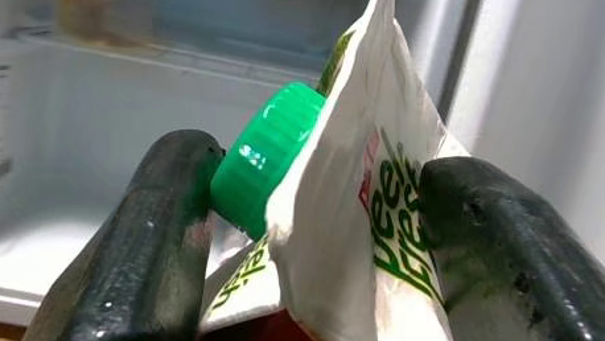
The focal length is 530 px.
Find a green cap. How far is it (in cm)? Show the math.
Position in the image: (262, 153)
Edges: (231, 222), (294, 83)
Size in pixels = sqrt((294 - 231)^2 + (222 - 83)^2) = 153 px
True size ≈ 2.7 cm
Distance from the camera = focal length * true size / size in pixels = 530 * 2.7 / 153 = 9.4 cm
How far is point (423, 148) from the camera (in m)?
0.111
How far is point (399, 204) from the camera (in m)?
0.096
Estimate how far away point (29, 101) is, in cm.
51.8
